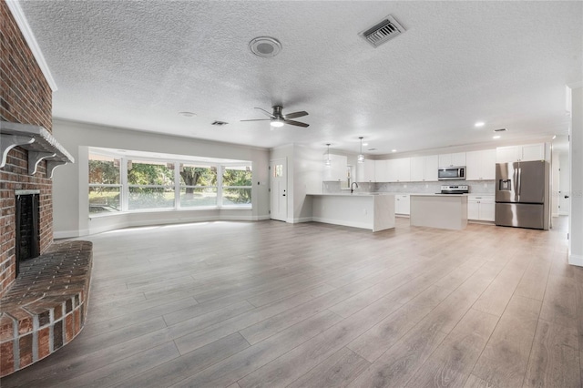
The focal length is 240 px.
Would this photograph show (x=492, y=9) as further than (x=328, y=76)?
No

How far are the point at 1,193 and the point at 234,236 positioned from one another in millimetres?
3719

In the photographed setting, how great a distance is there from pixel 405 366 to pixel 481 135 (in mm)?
6825

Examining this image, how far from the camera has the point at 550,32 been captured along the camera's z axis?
7.06 ft

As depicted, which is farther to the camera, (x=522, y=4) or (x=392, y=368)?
(x=522, y=4)

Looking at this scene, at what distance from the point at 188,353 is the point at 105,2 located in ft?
8.52

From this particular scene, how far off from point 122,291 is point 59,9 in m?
2.51

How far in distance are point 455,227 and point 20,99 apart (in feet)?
25.5

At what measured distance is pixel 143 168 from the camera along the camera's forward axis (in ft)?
22.4

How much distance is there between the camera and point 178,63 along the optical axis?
2.70 metres

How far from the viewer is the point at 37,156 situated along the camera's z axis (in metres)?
2.36

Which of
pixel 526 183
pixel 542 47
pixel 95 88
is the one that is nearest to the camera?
pixel 542 47

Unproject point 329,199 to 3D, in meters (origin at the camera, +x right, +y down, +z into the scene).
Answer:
(1.15, 0.18, 7.31)

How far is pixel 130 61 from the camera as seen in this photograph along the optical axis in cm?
267

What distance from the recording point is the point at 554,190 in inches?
303

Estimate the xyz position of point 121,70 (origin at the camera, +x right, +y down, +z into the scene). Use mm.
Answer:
(-2026, -1472, 2873)

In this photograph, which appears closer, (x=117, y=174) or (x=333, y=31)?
(x=333, y=31)

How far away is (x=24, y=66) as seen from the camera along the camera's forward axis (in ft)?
7.27

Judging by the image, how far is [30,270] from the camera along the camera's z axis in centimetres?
215

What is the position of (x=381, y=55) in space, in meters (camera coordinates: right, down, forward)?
(0.95, -1.47, 2.54)

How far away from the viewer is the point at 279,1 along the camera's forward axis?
1820mm

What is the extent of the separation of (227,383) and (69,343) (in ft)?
3.93

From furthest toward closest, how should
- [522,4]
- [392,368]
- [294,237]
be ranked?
[294,237]
[522,4]
[392,368]
